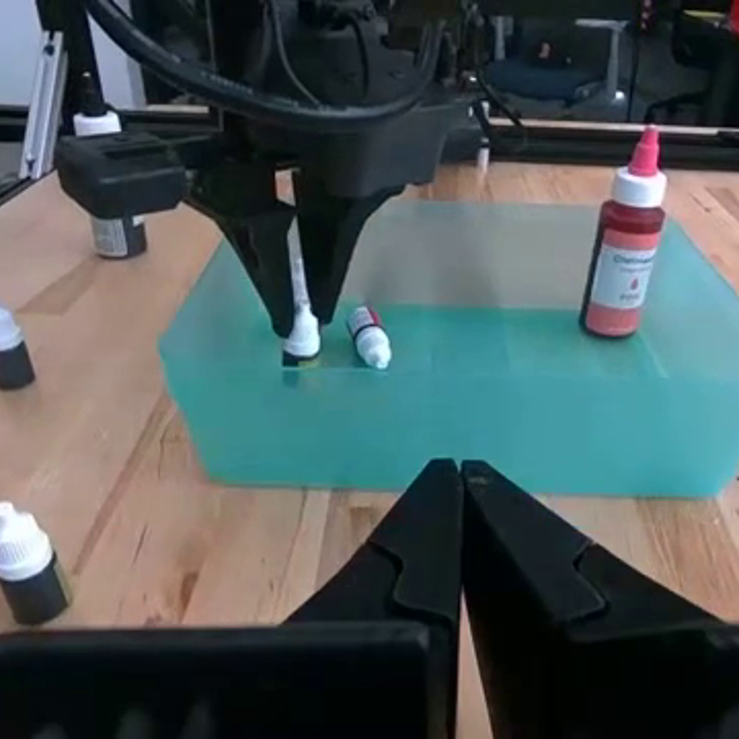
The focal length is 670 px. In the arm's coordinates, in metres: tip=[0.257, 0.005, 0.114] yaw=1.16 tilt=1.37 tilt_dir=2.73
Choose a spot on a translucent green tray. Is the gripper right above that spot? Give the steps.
Translucent green tray: pixel (629, 417)
Where the gripper would land: below the image
Offset right in the image ≈ 0.080 m
Offset up in the image ≈ 0.129 m
Image right, in the arm's axes = (cos(yaw), sin(yaw)) = (cos(1.16), sin(1.16)) = (0.399, 0.917)
Image up, in the arm's axes = (-sin(yaw), cos(yaw)) = (-0.917, 0.399)
Move = offset right × image right + offset up × image up = 0.080 × (0.399, 0.917) + 0.129 × (-0.917, 0.399) = (-0.086, 0.125) m
Target = tip + move = (0.257, 0.005) + (-0.086, 0.125) = (0.171, 0.130) m
Length of the move = √((-0.086)² + 0.125²) = 0.152 m
Lined up (within 0.02 m)? 0.152 ≥ 0.02, so no
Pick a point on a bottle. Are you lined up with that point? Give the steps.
Bottle: pixel (625, 247)
Where the gripper would land: below the image
Offset right in the image ≈ 0.114 m
Offset up in the image ≈ 0.266 m
Image right, in the arm's axes = (cos(yaw), sin(yaw)) = (cos(1.16), sin(1.16)) = (0.399, 0.917)
Image up, in the arm's axes = (-sin(yaw), cos(yaw)) = (-0.917, 0.399)
Move = offset right × image right + offset up × image up = 0.114 × (0.399, 0.917) + 0.266 × (-0.917, 0.399) = (-0.198, 0.211) m
Target = tip + move = (0.257, 0.005) + (-0.198, 0.211) = (0.059, 0.216) m
Length of the move = √((-0.198)² + 0.211²) = 0.289 m
Lined up (within 0.02 m)? 0.289 ≥ 0.02, so no
